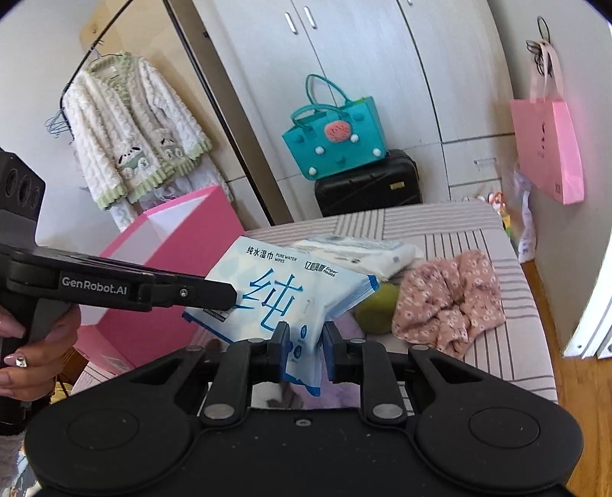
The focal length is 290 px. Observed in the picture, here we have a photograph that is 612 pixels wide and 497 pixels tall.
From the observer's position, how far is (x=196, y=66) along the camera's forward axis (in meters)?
0.693

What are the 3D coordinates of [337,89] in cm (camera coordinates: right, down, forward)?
(11.7, -61.3, 84.9)

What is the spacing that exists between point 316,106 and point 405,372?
0.743m

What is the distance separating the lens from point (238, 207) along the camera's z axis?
140.5 centimetres

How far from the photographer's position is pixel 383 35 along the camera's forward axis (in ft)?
2.243

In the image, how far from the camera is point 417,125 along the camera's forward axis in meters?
0.871

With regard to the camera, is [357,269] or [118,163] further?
[118,163]

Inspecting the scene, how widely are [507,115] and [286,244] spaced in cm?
97.5

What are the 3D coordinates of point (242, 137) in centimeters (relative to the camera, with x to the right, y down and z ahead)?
(-25.3, -53.9, 108.7)

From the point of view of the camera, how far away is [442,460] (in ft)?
0.140

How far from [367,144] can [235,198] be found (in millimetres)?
782

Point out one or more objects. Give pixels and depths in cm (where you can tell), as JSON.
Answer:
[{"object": "floral pink scrunchie", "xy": [451, 298], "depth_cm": 21.1}, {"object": "hanging pink paper bag", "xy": [547, 149]}, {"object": "black suitcase", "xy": [367, 183], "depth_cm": 84.0}, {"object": "teal bag", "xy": [337, 141], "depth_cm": 80.5}, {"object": "open pink box", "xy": [168, 244], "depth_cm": 31.0}, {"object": "green ball", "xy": [377, 310], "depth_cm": 22.3}]

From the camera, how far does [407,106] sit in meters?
0.832

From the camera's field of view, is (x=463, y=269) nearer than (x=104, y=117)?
Yes

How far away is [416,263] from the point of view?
0.285 meters

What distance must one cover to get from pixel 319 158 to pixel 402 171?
0.263 meters

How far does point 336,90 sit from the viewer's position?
854 mm

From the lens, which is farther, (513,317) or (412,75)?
(412,75)
